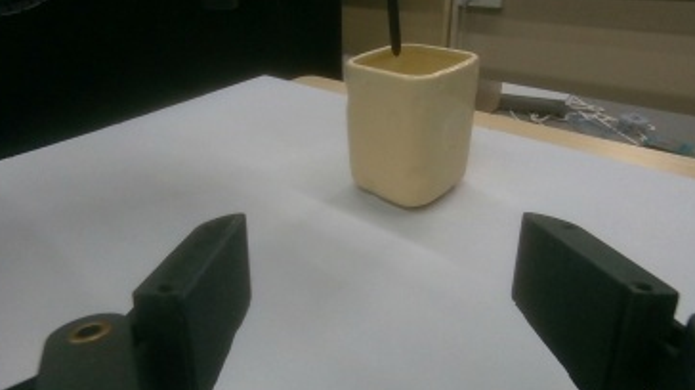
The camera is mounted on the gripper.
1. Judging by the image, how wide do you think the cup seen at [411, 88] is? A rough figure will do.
10 cm.
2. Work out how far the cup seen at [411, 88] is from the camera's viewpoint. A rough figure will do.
28 cm.
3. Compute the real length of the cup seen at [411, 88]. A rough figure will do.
14 cm.
